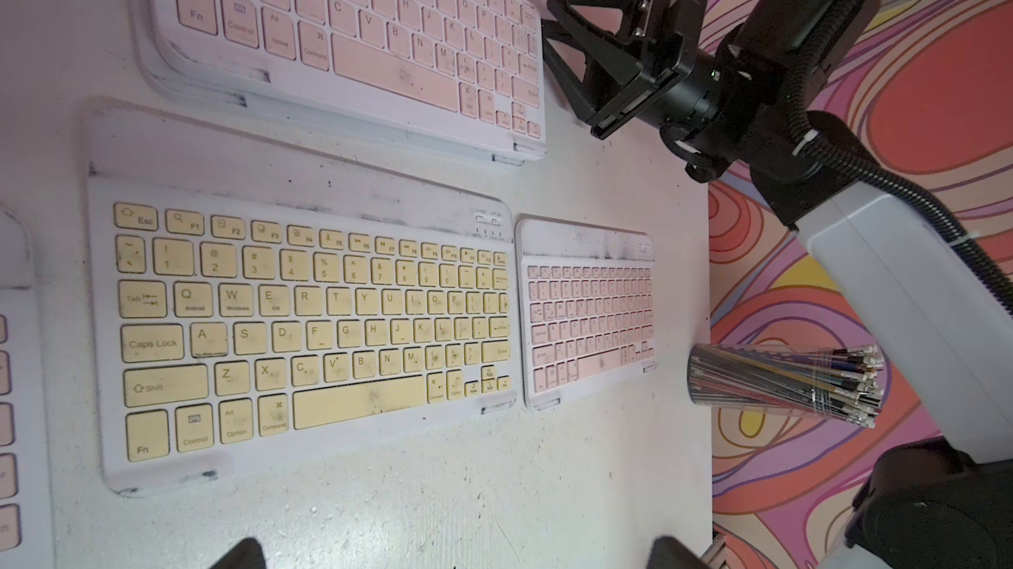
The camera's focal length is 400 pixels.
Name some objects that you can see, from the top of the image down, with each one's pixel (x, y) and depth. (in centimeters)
- pink keyboard: [583, 322], 37.7 cm
- yellow keyboard: [223, 325], 18.4 cm

